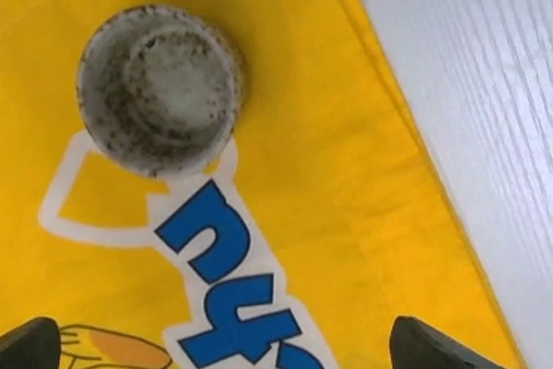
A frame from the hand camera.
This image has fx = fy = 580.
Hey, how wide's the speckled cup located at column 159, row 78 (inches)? Roughly 2.8 inches.
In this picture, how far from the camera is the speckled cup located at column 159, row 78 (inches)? 10.8 inches.
